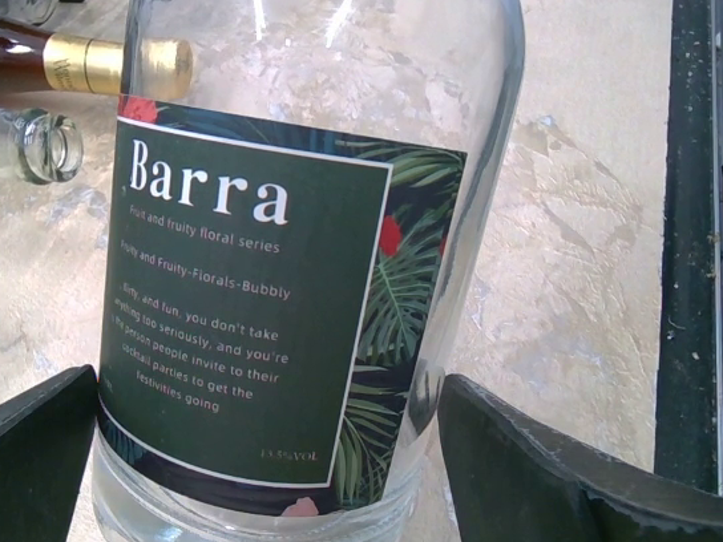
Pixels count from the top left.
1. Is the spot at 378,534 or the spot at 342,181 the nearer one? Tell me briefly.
The spot at 342,181 is nearer.
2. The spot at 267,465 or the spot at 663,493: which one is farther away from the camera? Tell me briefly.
Probably the spot at 267,465.
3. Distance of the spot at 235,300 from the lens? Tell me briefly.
It's roughly 10.4 centimetres from the lens.
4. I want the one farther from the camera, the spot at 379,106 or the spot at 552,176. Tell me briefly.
The spot at 552,176 sits farther back.
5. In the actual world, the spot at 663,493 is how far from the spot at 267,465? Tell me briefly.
Straight line: 6.7 centimetres.
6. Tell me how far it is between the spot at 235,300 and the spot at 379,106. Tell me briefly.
approx 4.3 centimetres
